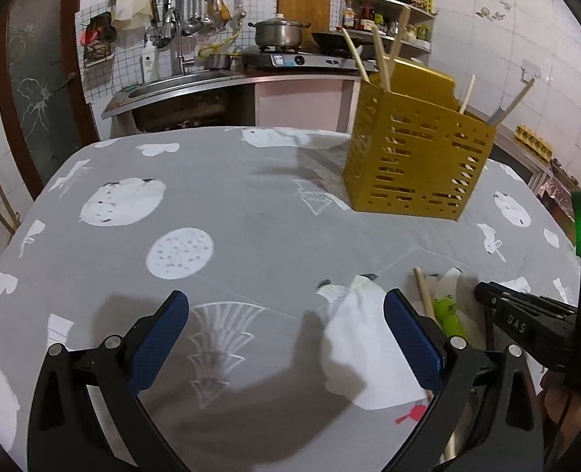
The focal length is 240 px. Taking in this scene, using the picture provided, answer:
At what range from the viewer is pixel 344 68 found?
1.023 meters

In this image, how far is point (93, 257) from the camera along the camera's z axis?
17.2cm

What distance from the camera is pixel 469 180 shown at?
21.1 cm

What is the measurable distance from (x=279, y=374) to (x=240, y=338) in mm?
36

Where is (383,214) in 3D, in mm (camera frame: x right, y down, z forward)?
(102, -23, 247)

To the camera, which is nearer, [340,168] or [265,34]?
[340,168]

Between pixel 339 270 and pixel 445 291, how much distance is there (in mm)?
104

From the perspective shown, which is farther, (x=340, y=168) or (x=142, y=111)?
(x=142, y=111)

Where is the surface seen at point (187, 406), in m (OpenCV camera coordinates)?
(-0.062, 0.106, 0.109)

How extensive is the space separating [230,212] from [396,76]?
236 mm

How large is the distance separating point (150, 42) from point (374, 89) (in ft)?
4.312

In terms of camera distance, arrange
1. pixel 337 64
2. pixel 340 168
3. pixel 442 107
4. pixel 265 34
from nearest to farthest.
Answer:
pixel 442 107 < pixel 340 168 < pixel 265 34 < pixel 337 64

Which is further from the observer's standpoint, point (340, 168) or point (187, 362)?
point (340, 168)

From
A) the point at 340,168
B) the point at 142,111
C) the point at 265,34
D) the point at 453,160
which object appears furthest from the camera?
the point at 265,34

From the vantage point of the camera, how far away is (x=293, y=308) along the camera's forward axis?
0.167m

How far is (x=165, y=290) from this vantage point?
6.47 inches

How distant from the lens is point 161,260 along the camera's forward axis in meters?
0.183

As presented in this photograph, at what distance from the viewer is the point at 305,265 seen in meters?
0.194

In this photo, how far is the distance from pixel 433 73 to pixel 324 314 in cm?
28.7

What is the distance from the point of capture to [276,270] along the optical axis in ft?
0.618

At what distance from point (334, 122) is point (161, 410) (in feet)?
4.683

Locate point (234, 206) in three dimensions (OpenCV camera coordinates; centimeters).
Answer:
(-5.6, -3.0, 23.6)

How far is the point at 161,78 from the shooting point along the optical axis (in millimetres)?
923
